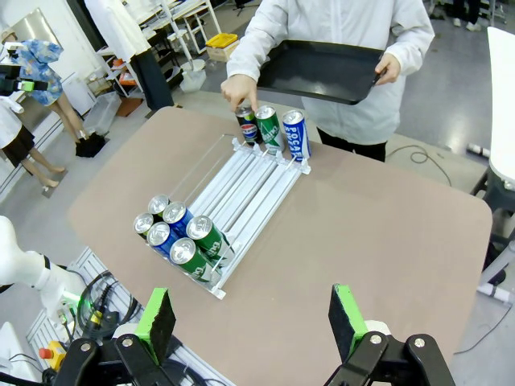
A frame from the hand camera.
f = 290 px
How much distance separates the camera from the rack located at column 236, row 186? Roughly is fine.
74 centimetres.

Could you tell me the width of the green can located at column 201, row 229? Roughly is fine.
5 centimetres.

Out of the green can located at column 201, row 229 and the tray located at column 330, row 71, which is closer in?
The green can.

